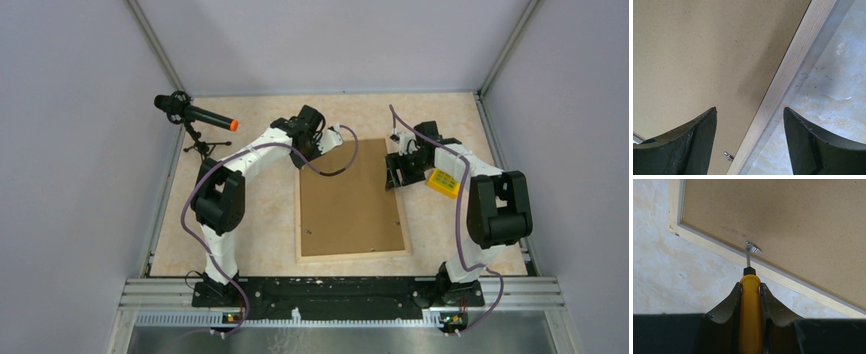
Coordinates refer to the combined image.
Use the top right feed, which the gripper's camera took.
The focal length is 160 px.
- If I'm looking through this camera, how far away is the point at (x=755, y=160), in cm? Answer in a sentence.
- Seen from the camera, the point at (x=755, y=160) lies at a depth of 22.9 centimetres.
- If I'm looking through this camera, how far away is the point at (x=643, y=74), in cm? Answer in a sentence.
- Seen from the camera, the point at (x=643, y=74) lies at a depth of 22.0 centimetres.
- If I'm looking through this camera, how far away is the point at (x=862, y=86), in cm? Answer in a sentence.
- Seen from the camera, the point at (x=862, y=86) lies at a depth of 13.9 centimetres.
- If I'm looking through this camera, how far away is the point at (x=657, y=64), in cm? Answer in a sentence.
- Seen from the camera, the point at (x=657, y=64) lies at a depth of 20.4 centimetres.
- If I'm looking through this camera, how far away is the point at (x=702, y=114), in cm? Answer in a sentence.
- Seen from the camera, the point at (x=702, y=114) lies at a depth of 12.0 centimetres.
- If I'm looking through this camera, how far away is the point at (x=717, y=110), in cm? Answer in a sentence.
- Seen from the camera, the point at (x=717, y=110) lies at a depth of 20.2 centimetres.
